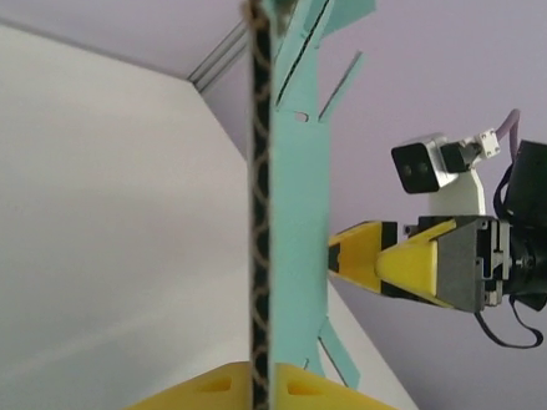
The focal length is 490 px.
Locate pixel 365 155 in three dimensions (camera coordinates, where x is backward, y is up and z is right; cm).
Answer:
(-84.5, 8.5, 15.6)

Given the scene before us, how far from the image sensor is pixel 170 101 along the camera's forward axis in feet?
2.604

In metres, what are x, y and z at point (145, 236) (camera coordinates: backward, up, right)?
(-0.510, -0.033, -0.136)

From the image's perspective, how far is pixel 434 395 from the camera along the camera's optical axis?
33.60 inches

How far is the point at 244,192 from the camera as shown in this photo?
2.648 feet

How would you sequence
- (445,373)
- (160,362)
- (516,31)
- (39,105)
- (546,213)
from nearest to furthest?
(546,213)
(160,362)
(39,105)
(516,31)
(445,373)

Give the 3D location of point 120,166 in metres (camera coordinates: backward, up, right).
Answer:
(-0.554, 0.045, -0.177)

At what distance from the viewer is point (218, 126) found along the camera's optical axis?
908mm

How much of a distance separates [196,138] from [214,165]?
0.053 m

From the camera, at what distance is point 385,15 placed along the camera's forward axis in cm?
81.0

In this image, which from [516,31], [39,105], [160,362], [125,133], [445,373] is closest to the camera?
[160,362]

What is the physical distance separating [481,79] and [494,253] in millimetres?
543

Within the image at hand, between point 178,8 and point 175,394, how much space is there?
0.766 meters

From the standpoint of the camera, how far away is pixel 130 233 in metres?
0.493

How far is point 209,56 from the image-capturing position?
0.922 metres

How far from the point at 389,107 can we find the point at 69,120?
0.514m

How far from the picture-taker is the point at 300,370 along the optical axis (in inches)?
3.35

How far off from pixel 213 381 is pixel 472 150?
0.331 m

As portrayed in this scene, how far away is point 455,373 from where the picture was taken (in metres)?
0.835

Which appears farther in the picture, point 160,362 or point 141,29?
point 141,29

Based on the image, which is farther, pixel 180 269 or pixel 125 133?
pixel 125 133

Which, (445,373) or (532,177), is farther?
(445,373)

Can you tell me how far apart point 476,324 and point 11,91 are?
2.465 ft
